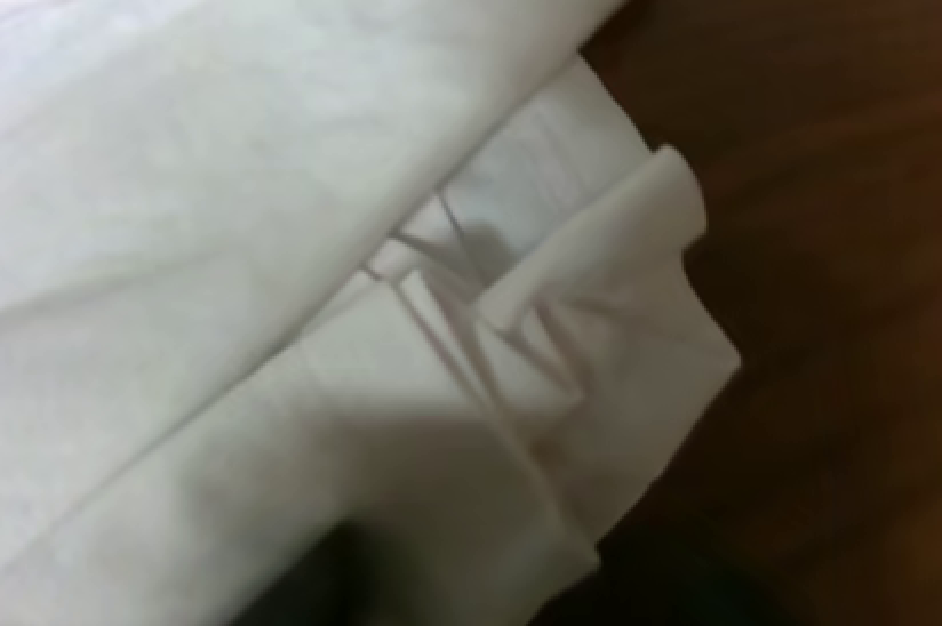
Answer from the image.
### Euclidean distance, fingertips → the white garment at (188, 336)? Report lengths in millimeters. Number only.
55

